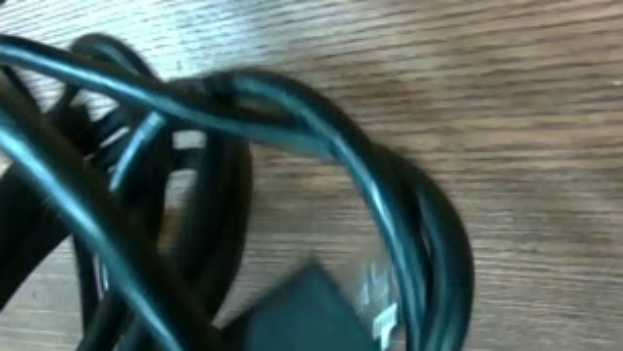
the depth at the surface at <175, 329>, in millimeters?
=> Approximately 76 mm.
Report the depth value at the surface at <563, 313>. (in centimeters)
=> It's roughly 17.2 cm from the lens.
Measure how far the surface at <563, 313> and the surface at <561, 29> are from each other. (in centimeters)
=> It's about 7.2 cm.
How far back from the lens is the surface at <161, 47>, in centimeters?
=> Maybe 22.3 cm.
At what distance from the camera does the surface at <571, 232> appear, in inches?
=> The depth is 6.7 in.
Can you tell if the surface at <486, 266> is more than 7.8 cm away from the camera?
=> Yes.
